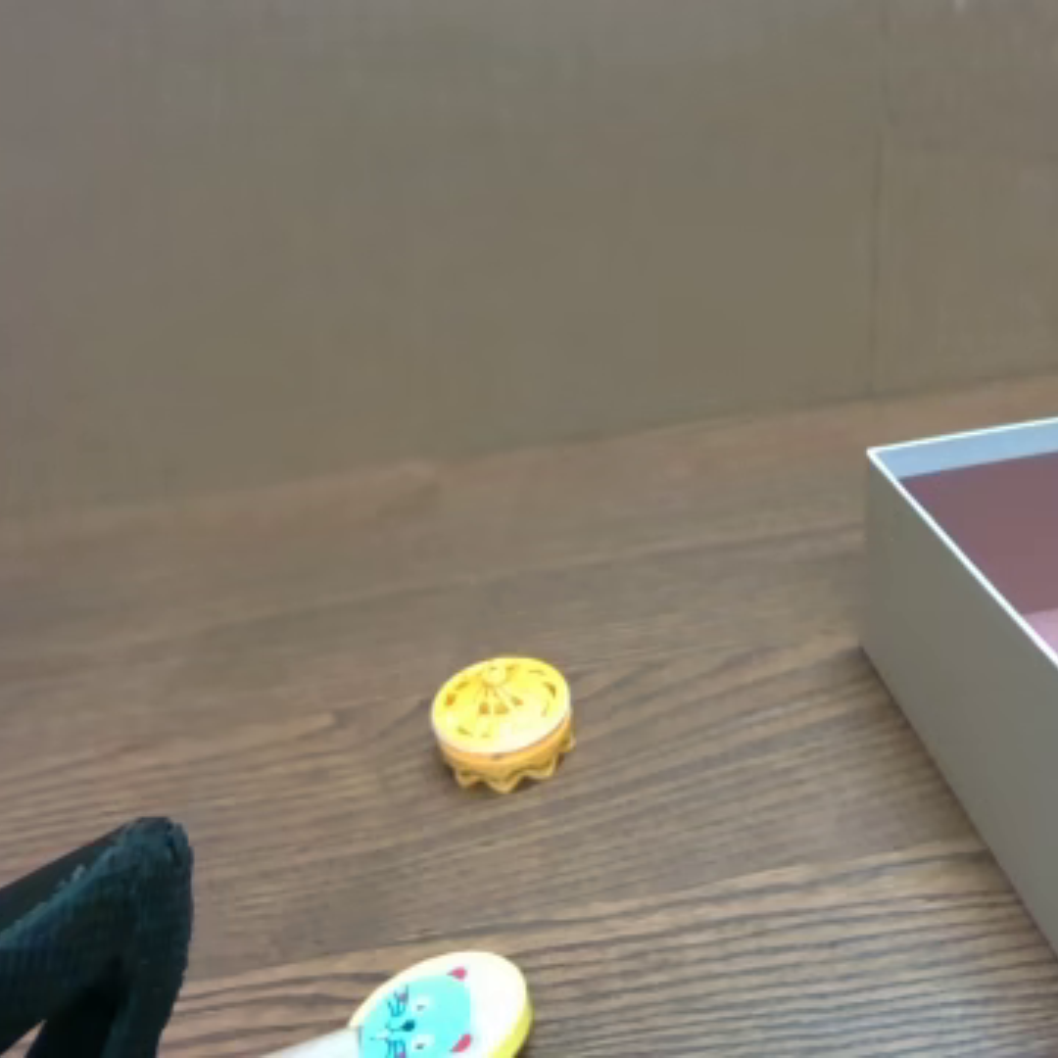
**Question:** Is the yellow round toy located at [504, 706]'s width under 0.1 meters?
**Answer:** yes

